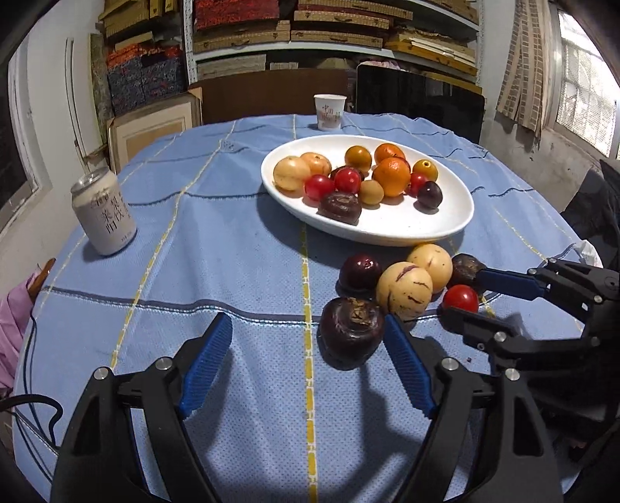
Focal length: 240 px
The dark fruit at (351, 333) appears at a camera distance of 13.3 cm.
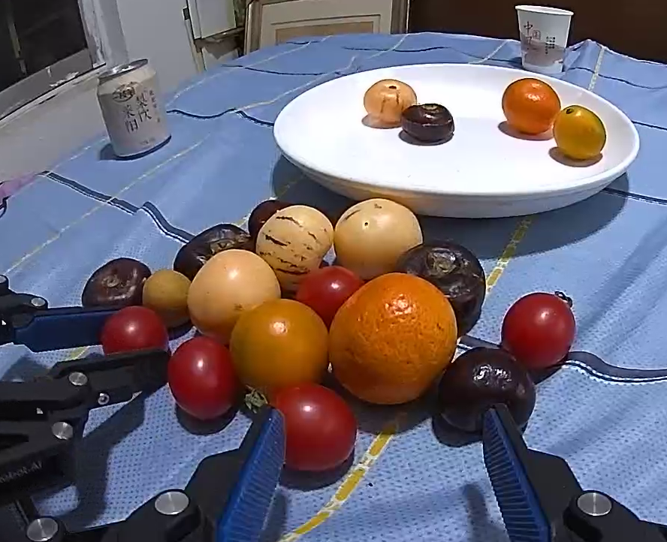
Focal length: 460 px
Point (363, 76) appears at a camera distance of 39.3 cm.
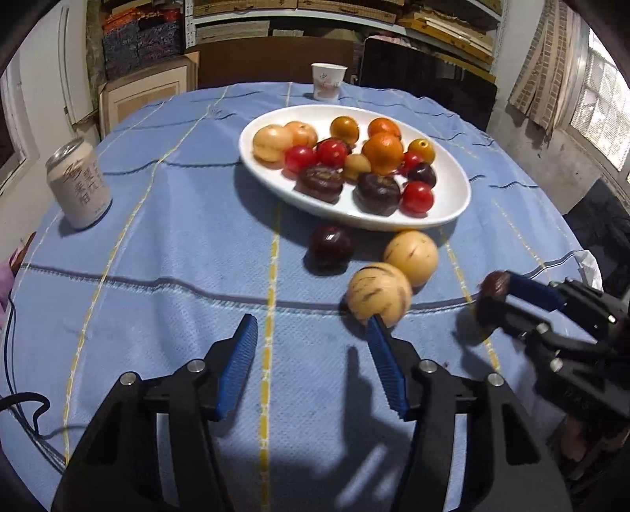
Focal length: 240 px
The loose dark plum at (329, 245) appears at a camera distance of 15.5 cm.
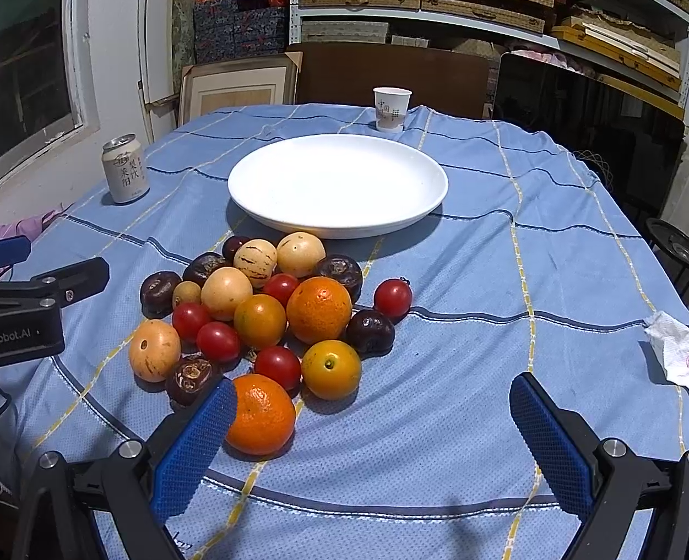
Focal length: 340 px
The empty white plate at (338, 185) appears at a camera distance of 41.4 cm.
